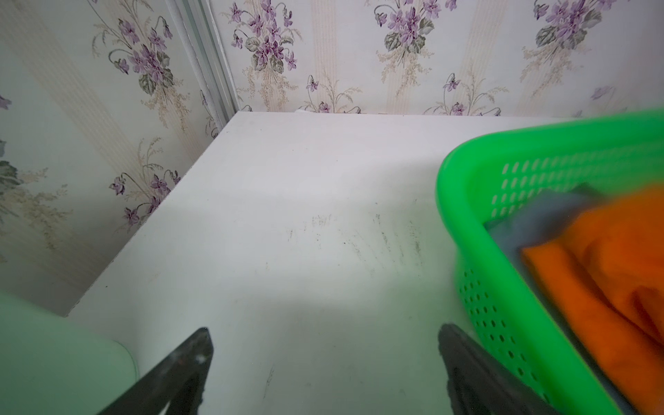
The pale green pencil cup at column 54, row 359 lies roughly 147 mm from the fingertips.
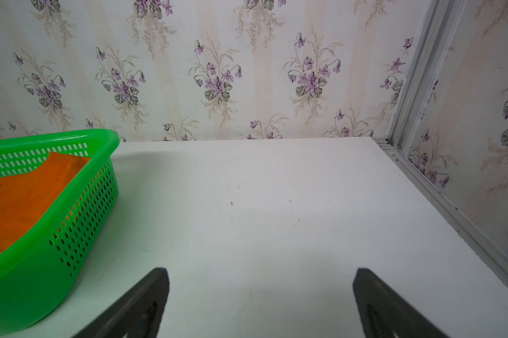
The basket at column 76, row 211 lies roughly 230 mm from the fingertips.
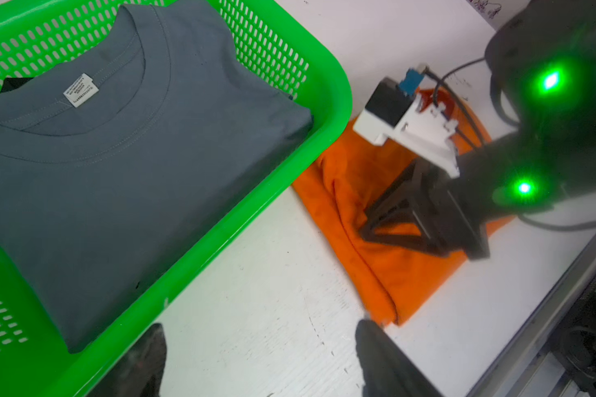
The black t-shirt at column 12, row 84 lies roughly 303 mm from the fingertips.
